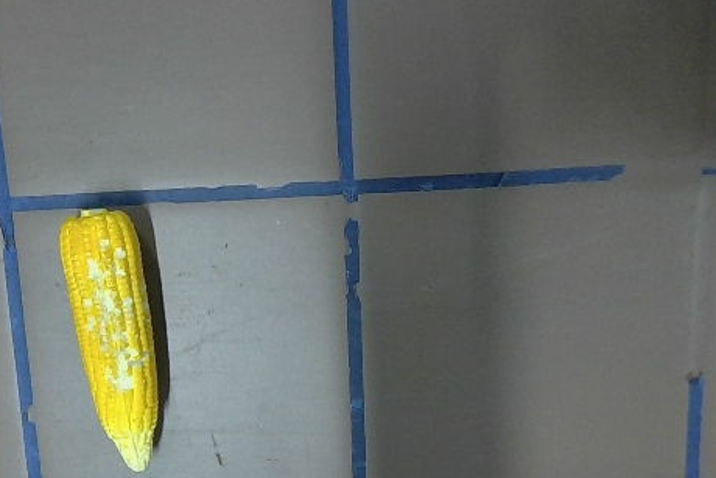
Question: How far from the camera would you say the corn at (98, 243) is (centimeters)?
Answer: About 45.4cm.

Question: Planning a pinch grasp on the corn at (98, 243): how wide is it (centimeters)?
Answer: About 4.7cm.

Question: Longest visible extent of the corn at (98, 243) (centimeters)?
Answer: About 18.0cm.

